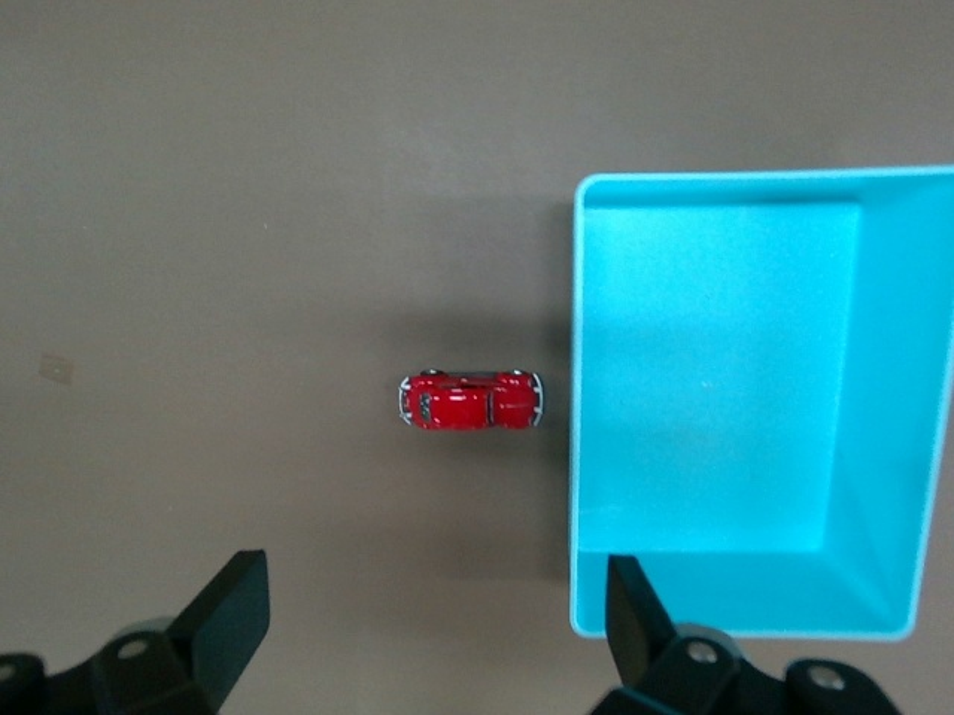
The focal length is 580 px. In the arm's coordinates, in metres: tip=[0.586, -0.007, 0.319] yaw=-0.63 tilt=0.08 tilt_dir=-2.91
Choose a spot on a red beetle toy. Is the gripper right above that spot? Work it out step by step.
Red beetle toy: at (470, 402)
Where the gripper would land: (482, 365)
Gap right in the image ~ -0.009 m
Gap up in the image ~ -0.022 m
Image right, in the arm's axes = (cos(yaw), sin(yaw)) = (cos(-0.63), sin(-0.63)) = (0.808, -0.589)
Image up, in the arm's axes = (-sin(yaw), cos(yaw)) = (0.589, 0.808)
Move = gap right * image right + gap up * image up = -0.009 * (0.808, -0.589) + (-0.022) * (0.589, 0.808) = (-0.020, -0.012) m
Goal = tip + move = (0.586, -0.007) + (-0.020, -0.012) = (0.566, -0.019) m
Length of the move = sqrt((-0.020)**2 + (-0.012)**2) = 0.023 m
Lined up (within 0.02 m)? 0.023 >= 0.02, so no
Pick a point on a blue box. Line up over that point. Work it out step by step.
Blue box: at (701, 388)
Where the gripper would land: (482, 365)
Gap right in the image ~ 0.180 m
Gap up in the image ~ -0.019 m
Image right, in the arm's axes = (cos(yaw), sin(yaw)) = (cos(-0.63), sin(-0.63)) = (0.808, -0.589)
Image up, in the arm's axes = (-sin(yaw), cos(yaw)) = (0.589, 0.808)
Move = gap right * image right + gap up * image up = 0.180 * (0.808, -0.589) + (-0.019) * (0.589, 0.808) = (0.134, -0.121) m
Goal = tip + move = (0.586, -0.007) + (0.134, -0.121) = (0.720, -0.128) m
Length of the move = sqrt(0.134**2 + (-0.121)**2) = 0.181 m
Lined up before moving (within 0.02 m)? 0.181 >= 0.02, so no
